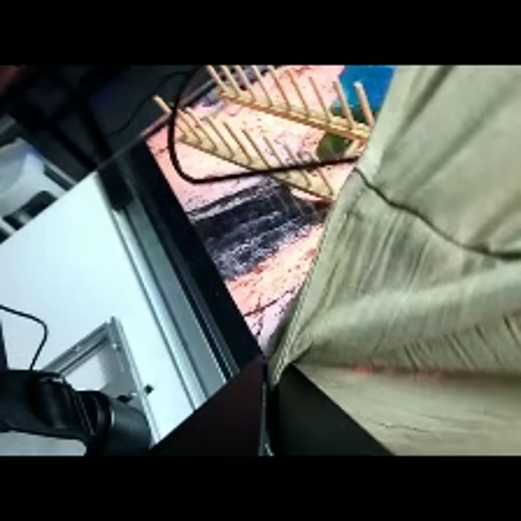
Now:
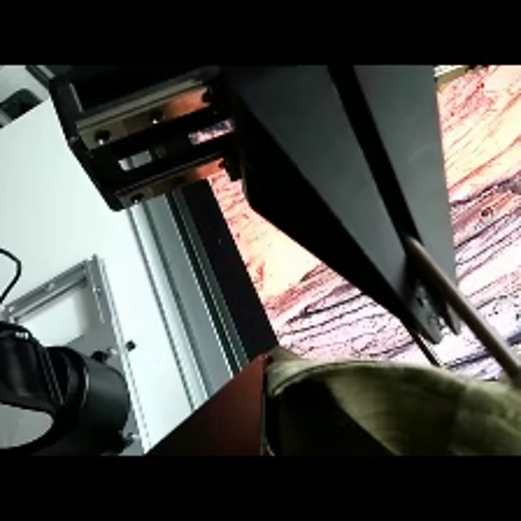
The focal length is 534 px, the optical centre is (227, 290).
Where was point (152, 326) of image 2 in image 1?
[166, 372]
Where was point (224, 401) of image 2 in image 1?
on the gripper
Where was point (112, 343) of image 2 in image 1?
[132, 387]
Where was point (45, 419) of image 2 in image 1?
[79, 446]
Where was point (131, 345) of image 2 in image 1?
[149, 388]
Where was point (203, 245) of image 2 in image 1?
[204, 300]
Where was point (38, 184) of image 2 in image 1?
[63, 265]
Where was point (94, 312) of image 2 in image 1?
[116, 365]
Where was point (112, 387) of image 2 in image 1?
[135, 422]
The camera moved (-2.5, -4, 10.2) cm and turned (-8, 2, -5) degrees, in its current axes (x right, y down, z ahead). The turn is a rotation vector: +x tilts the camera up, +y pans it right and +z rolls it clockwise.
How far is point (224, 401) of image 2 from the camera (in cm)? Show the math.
Match in image 1: it moves with the camera, so can't triangulate
Estimated depth ≈ 12.7 cm
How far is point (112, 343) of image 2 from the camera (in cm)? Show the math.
Match in image 1: (132, 387)
Lens distortion: small
Corrected for the turn = (132, 387) rotated by (8, -2, 5) degrees = (109, 303)
Disparity in y = 303 - 343 = -40 px
Pixels from centre = 303 - 290 = 13 px
Depth = (focal length × move down - pixels from centre × move ahead) / disparity = (534 × (-4) - 13 × 10.2) / (-40) = (-2136 - 132.6) / (-40) = -2268.6 / (-40) = 56.7 cm
